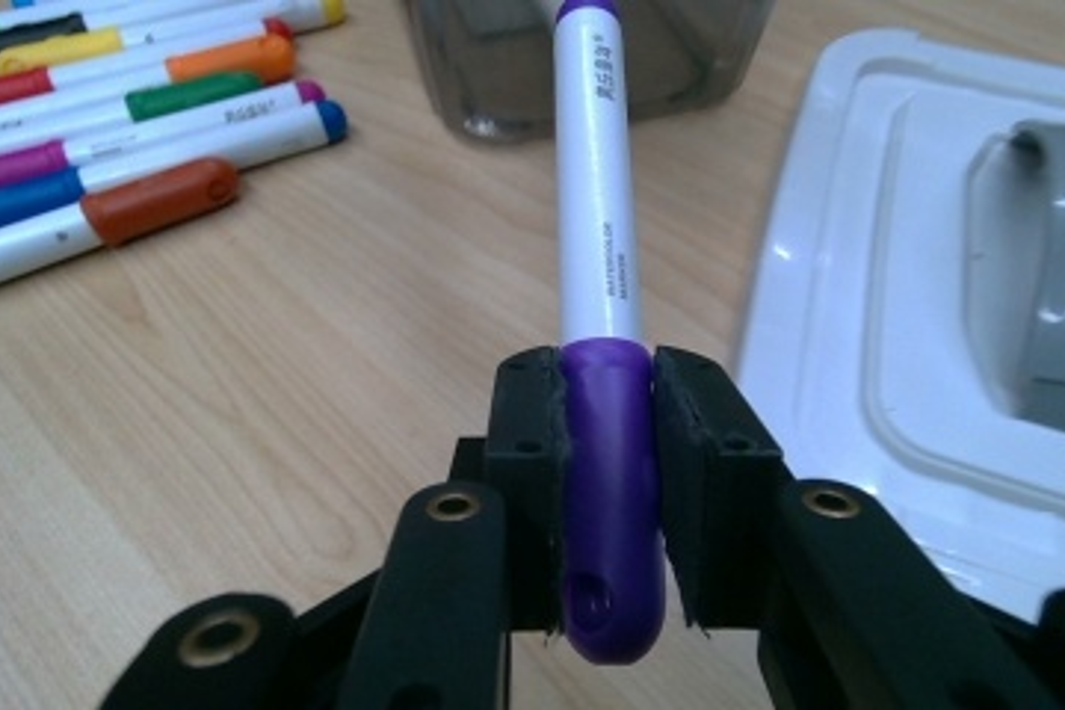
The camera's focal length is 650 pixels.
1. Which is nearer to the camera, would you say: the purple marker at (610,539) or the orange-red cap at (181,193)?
the purple marker
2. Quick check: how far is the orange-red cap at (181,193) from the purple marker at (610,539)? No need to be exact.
20 centimeters
